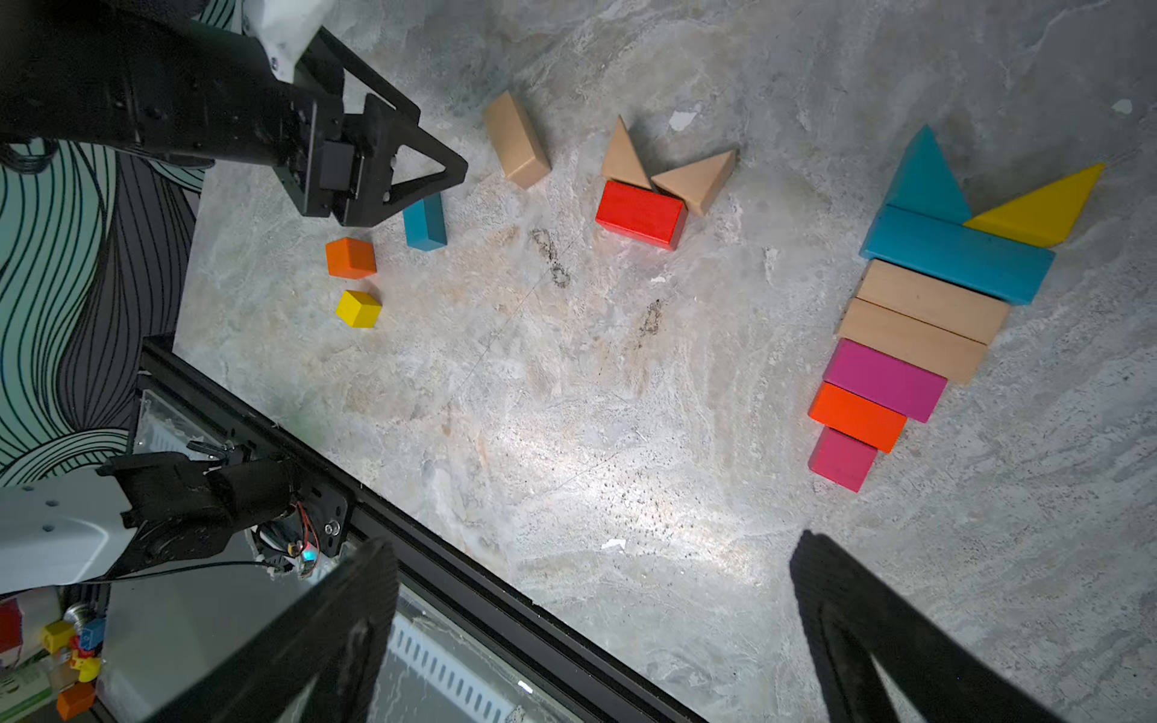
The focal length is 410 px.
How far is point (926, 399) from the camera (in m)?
0.251
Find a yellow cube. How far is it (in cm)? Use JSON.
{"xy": [358, 308], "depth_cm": 38.5}
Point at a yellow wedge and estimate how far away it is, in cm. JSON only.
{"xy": [1038, 209], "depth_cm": 22.4}
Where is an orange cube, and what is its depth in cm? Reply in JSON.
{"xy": [351, 256], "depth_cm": 38.4}
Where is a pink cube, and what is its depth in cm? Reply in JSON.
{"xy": [843, 457], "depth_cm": 26.6}
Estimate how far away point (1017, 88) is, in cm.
24.9
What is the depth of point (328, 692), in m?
0.080
